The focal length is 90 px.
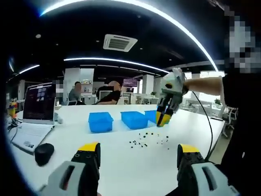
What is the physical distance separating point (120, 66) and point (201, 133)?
16.613 feet

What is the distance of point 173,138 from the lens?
33.7cm

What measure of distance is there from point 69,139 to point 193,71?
17.102ft

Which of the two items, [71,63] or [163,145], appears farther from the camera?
[71,63]

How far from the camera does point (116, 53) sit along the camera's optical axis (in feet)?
9.606

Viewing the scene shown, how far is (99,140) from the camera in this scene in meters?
0.287

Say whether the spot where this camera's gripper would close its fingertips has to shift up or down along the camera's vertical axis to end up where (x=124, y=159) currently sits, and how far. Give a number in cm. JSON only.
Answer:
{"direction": "down", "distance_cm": 10.1}

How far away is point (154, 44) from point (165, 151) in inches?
114.68

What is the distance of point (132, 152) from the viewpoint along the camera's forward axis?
0.241 metres

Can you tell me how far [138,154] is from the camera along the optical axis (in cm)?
23.2

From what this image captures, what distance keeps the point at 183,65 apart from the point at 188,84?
4.190m

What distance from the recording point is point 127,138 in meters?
0.331

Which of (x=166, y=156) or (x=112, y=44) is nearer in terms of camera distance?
(x=166, y=156)

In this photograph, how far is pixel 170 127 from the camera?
46.6 cm

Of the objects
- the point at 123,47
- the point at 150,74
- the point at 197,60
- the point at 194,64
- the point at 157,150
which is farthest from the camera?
the point at 150,74

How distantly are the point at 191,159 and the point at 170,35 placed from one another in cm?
265.0

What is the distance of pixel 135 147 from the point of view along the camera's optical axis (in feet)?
0.895

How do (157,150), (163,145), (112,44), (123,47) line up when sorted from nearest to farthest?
(157,150)
(163,145)
(112,44)
(123,47)

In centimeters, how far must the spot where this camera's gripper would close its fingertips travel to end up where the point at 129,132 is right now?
27.7

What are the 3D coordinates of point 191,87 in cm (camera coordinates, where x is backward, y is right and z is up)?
(-30.4, 23.3, 7.7)

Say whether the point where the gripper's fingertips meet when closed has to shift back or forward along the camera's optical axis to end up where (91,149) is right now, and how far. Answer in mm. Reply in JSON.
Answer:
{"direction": "back", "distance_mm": 40}

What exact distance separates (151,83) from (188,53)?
3.058 metres

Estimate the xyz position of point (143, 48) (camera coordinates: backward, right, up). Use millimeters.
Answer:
(-2549, 254, 2006)

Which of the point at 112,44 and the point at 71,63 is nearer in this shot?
the point at 112,44

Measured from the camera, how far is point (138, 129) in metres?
0.426

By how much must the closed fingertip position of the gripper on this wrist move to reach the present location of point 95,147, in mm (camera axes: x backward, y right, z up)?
(34, -49, -2)

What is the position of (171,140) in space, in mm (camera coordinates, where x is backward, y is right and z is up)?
(-318, 146, -145)
